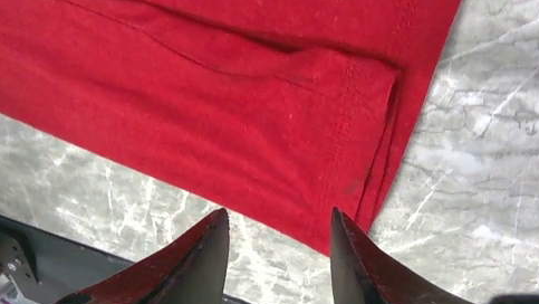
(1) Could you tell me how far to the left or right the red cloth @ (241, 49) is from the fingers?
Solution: Left 22mm.
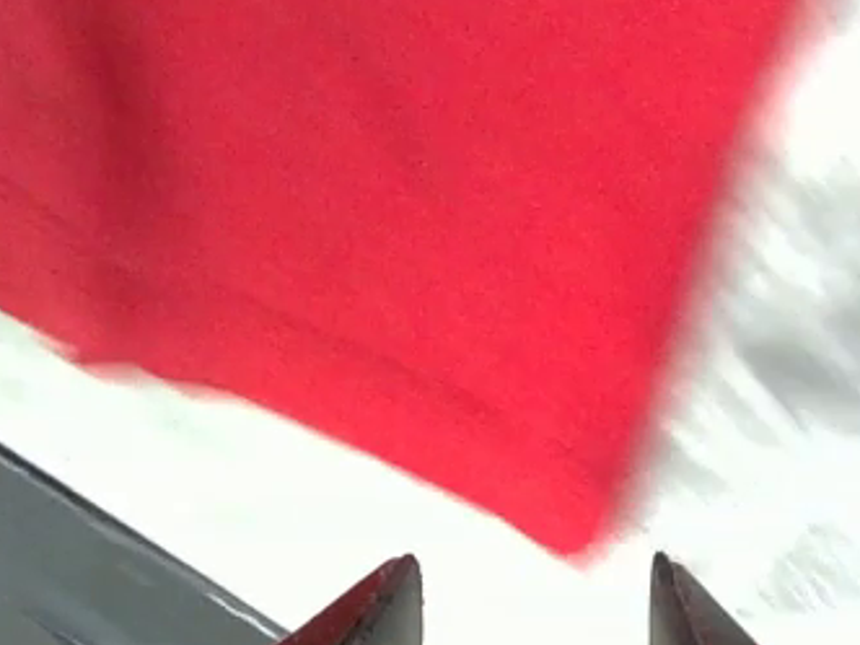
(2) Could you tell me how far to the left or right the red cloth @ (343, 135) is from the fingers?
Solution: Left 35mm.
